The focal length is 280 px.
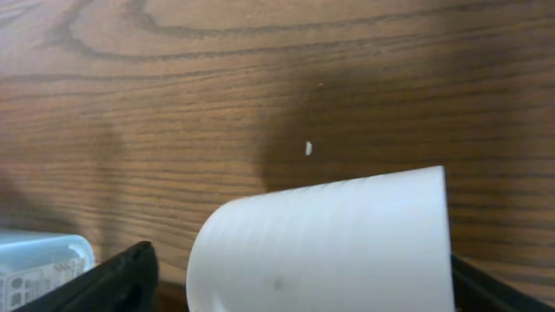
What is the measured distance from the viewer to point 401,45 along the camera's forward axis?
12.9cm

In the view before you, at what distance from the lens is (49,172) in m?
0.226

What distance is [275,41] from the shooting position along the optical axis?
0.511 ft

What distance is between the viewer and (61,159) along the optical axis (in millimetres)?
222

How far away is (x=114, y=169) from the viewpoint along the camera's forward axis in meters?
0.196

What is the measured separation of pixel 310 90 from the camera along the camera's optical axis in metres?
0.145

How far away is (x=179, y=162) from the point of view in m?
0.174

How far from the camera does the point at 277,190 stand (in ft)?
0.480

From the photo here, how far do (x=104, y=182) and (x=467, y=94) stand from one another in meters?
0.224

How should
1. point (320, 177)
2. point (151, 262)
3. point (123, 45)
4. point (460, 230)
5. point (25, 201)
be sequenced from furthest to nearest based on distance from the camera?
point (25, 201)
point (123, 45)
point (320, 177)
point (460, 230)
point (151, 262)

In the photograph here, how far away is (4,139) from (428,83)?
0.347 metres

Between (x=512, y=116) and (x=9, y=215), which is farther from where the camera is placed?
(x=9, y=215)

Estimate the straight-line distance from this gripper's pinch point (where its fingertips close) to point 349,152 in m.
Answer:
0.063

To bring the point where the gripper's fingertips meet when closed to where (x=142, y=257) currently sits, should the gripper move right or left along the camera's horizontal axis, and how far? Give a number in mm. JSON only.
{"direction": "left", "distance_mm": 41}

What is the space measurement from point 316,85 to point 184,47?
96 millimetres

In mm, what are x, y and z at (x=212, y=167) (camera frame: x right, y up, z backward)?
(-39, -7, -164)

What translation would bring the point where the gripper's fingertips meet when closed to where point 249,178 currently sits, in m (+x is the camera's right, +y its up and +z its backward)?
(-0.016, 0.021, -0.058)

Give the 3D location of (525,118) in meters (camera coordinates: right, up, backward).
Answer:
(0.095, 0.015, -0.108)

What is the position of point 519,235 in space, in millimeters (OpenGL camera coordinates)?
(90, -30, -105)

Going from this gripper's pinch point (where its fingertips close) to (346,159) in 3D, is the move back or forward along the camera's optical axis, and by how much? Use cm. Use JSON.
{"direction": "forward", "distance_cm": 3.9}

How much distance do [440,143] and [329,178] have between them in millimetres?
50

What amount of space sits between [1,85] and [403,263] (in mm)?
374

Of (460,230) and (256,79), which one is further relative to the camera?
(256,79)

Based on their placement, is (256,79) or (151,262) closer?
(151,262)

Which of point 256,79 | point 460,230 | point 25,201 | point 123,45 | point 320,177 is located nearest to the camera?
point 460,230

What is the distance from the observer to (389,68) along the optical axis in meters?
0.130

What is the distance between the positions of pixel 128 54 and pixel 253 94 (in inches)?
4.43
